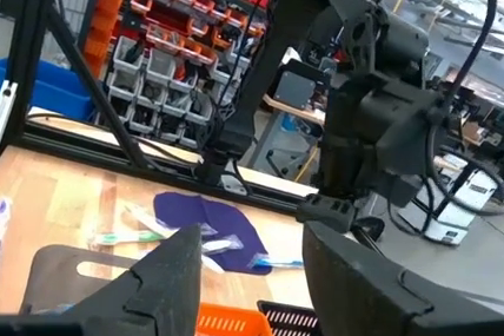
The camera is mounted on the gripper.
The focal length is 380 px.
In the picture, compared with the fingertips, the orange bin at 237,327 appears lower.
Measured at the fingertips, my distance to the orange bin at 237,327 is 0.349 m.
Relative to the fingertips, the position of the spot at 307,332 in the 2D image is lower.
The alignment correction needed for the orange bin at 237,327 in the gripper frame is 0.015 m right and 0.255 m down.
